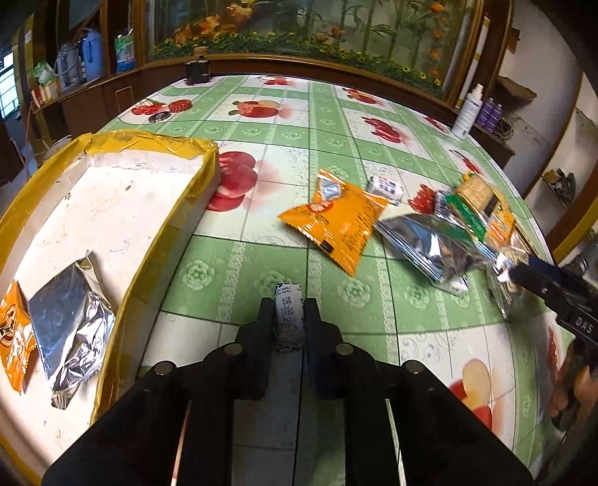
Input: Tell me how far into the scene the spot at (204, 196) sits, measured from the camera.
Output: 154 mm
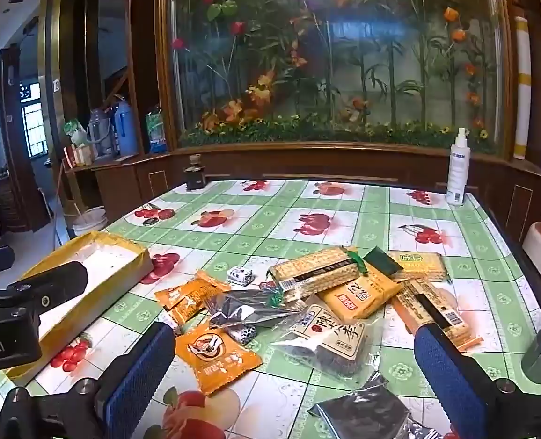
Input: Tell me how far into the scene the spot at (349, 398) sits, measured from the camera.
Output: 183 mm
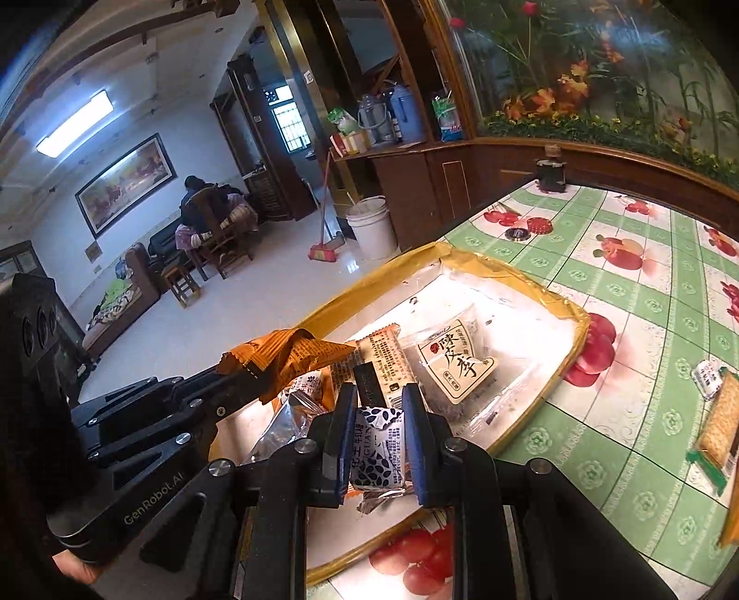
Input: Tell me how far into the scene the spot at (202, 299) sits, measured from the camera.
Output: 2595 mm
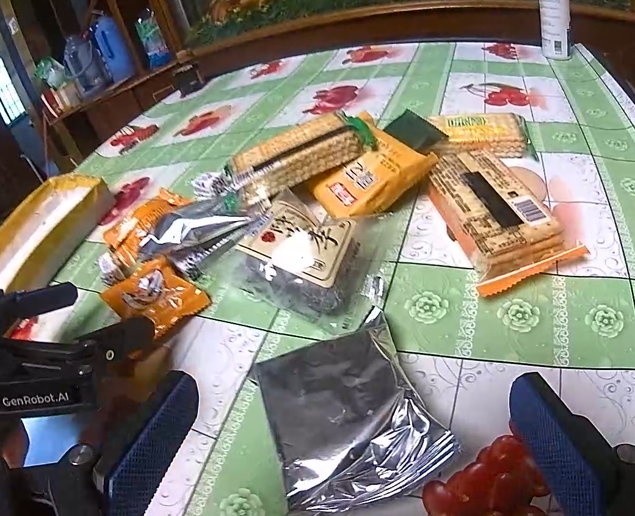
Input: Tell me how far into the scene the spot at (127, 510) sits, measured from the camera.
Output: 62 mm
